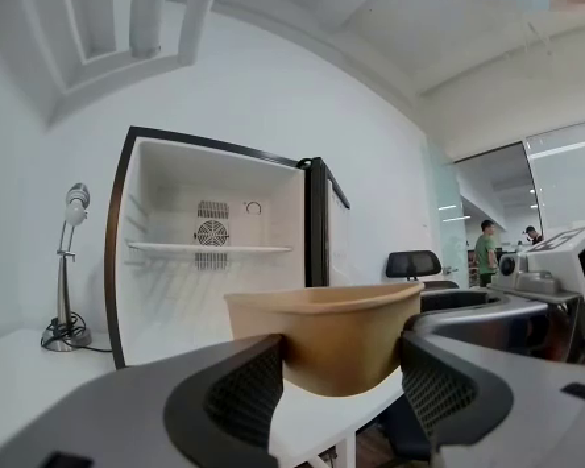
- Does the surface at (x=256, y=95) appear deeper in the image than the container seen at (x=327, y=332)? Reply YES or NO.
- YES
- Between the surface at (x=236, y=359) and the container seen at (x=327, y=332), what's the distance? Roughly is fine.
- approx. 5cm
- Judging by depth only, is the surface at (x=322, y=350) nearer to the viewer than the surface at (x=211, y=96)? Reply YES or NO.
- YES
